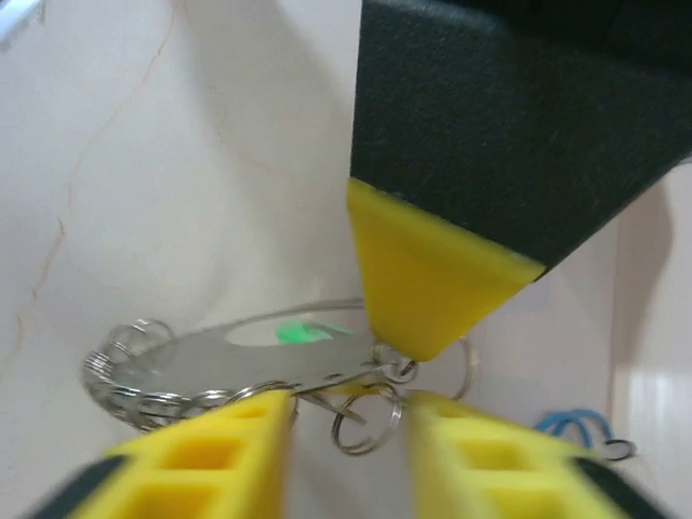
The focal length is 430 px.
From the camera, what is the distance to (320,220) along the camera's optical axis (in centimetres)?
31.0

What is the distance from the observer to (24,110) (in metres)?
0.21

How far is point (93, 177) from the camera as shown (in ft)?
0.73

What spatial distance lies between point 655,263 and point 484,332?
0.42 metres

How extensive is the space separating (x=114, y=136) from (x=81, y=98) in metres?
0.02

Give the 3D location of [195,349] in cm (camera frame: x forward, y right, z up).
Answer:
(23.8, -8.3, -5.1)

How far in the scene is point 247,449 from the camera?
0.07 metres

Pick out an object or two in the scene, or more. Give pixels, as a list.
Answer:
- small split ring (364, 422)
- silvery keyring plate (237, 355)

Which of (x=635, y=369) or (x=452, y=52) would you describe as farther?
(x=635, y=369)

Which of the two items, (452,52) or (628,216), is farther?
(628,216)

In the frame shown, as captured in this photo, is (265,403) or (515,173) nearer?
(515,173)

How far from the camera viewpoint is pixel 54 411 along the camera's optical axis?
0.20m

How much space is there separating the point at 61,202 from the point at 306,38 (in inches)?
8.45

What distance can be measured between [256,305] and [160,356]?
2.56 inches

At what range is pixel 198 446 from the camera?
7.2 centimetres

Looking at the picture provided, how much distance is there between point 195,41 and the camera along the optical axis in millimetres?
268

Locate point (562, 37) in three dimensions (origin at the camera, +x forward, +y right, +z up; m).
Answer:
(0.059, 0.030, 0.031)

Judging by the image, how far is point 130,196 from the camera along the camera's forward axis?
0.23m
